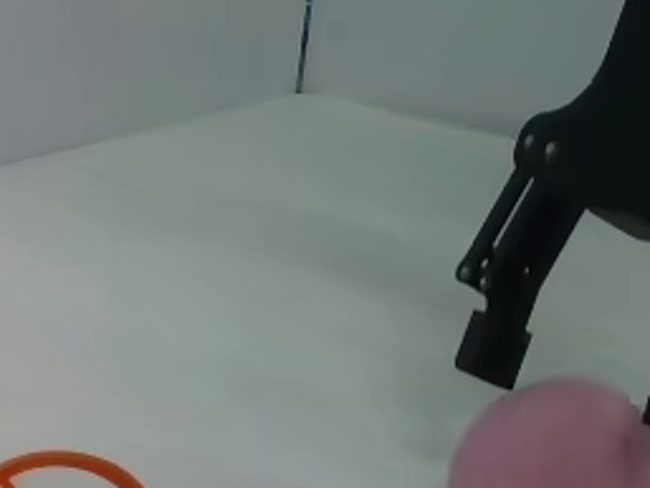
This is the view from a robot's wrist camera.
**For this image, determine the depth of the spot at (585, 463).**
about 36.0 centimeters

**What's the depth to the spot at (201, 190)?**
about 68.3 centimeters

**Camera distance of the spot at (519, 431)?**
about 37.0 centimeters

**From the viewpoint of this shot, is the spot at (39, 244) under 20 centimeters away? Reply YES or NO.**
NO

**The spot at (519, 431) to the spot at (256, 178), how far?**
about 36.3 centimeters

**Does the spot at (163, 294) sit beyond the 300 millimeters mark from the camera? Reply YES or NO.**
YES

